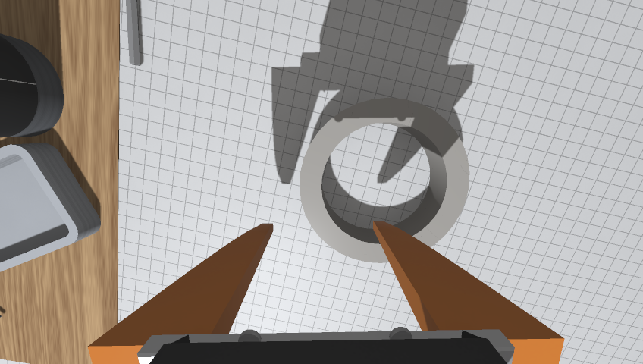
Q1. How much do I need to move up or down, in my own frame, to center the gripper on the hex key at (133, 32)?
A1. 0.115 m up.

Q2. Does the end effector need a leftward or rightward shift to align with the hex key at (133, 32)?
A2. Left.

Q3. how far forward must the claw go to be level with the surface at (332, 177)
A3. 0.029 m.

Q4. Fingertips to the roll of tape at (437, 195): how far?
A4. 0.077 m.

Q5. By how much should the gripper move forward to bring its tips level with the hex key at (133, 32)?
A5. 0.025 m.

Q6. Report fingertip-to-surface at (4, 271) range.
A6. 0.256 m.

Q7. To point the jaws dead-on at the surface at (434, 59), how much should they move horizontally and vertically in the end effector's frame?
A7. 0.071 m to the right and 0.100 m up.

